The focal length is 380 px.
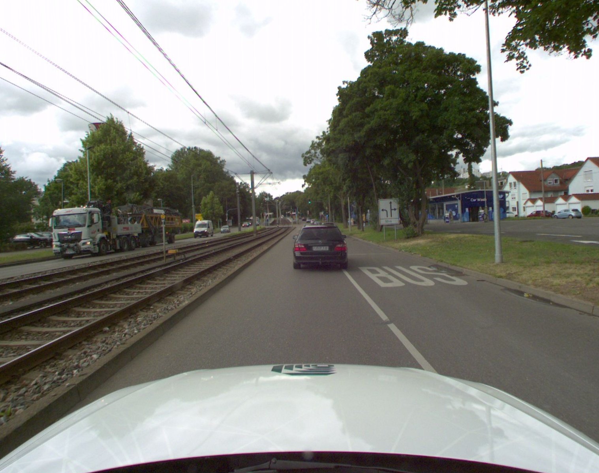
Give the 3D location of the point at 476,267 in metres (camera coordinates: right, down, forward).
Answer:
(4.90, 0.85, 10.67)

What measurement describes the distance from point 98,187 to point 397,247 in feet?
84.3

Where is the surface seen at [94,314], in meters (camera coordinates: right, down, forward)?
(-3.61, 1.36, 6.81)

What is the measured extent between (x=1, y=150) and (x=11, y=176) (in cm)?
298

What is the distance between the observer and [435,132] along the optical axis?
21.3m

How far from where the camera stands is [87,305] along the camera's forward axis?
296 inches

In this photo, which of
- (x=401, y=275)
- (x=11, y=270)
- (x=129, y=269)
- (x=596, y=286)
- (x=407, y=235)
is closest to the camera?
(x=596, y=286)

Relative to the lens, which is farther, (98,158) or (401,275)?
(98,158)

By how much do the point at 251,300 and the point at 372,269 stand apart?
5.80 m

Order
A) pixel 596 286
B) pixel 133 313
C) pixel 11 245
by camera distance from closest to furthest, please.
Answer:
pixel 133 313, pixel 596 286, pixel 11 245

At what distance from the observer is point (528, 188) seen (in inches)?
3142

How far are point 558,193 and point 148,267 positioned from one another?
88.9 meters

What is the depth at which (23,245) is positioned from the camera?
30056 mm

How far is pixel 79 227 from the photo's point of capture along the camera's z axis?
76.3 feet

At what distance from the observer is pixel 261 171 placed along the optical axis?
4274 cm

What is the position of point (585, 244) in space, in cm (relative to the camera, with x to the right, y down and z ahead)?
(949, 26, 1279)

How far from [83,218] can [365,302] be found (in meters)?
23.5

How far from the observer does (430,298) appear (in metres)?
7.56

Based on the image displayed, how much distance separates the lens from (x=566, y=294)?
696cm

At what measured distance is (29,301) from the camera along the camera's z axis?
7725mm

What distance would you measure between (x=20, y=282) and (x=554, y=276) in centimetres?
1351

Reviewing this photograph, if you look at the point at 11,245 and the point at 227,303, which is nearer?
the point at 227,303

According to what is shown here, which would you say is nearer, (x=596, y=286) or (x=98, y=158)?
(x=596, y=286)
